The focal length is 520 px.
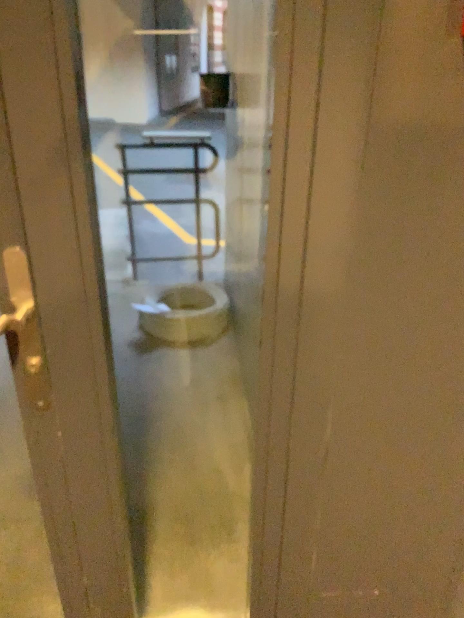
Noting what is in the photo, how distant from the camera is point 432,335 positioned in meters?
0.87

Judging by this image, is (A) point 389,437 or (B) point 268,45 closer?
(B) point 268,45

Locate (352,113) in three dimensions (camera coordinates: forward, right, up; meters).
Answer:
(0.70, 0.16, 0.25)

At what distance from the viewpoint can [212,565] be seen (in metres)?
1.60

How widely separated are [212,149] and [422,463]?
4.02ft

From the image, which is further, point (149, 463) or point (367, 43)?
point (149, 463)

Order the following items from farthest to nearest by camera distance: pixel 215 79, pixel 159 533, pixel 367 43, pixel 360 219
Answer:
pixel 159 533 → pixel 215 79 → pixel 360 219 → pixel 367 43

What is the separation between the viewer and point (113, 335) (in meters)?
2.56

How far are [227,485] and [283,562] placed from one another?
2.65 ft

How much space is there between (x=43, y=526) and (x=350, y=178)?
34.1 inches

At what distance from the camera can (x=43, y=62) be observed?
657mm

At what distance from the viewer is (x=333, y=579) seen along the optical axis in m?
1.13

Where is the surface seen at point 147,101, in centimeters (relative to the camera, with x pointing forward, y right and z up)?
(157, -25, 61)

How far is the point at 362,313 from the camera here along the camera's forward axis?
0.84 m

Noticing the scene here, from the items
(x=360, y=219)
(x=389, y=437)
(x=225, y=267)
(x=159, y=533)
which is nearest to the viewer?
(x=360, y=219)

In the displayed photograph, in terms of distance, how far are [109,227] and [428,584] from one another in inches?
64.2

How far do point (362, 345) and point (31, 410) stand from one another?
575mm

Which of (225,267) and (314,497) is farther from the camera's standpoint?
(225,267)

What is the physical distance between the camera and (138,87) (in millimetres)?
1892

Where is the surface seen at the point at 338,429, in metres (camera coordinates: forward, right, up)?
(0.95, 0.20, -0.23)

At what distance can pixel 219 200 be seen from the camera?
225cm

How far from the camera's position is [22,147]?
0.70 metres

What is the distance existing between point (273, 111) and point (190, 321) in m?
1.63
